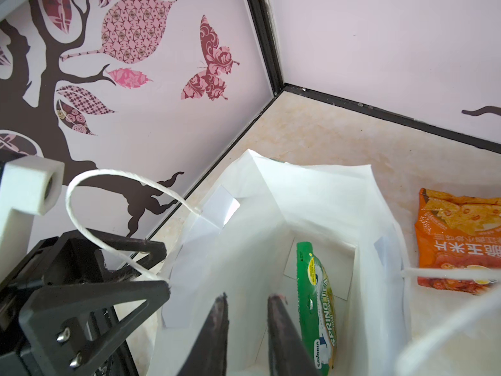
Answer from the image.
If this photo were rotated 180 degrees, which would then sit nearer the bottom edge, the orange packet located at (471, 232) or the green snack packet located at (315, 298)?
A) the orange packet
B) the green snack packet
A) the orange packet
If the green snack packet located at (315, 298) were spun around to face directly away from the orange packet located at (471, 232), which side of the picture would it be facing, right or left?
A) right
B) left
B) left
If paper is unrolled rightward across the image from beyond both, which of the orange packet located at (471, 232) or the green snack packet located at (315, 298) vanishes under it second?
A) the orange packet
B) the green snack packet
A) the orange packet
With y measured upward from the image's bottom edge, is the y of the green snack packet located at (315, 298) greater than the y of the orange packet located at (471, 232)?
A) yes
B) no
B) no
